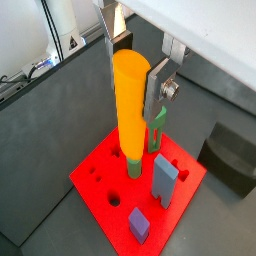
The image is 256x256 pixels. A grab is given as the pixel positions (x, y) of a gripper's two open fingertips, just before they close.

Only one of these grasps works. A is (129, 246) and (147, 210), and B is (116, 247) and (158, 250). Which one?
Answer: A

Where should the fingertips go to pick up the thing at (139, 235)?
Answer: [[130, 240], [146, 216]]

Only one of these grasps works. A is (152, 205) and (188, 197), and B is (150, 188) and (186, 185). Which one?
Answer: B

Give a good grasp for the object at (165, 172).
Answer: [[147, 158], [181, 201]]

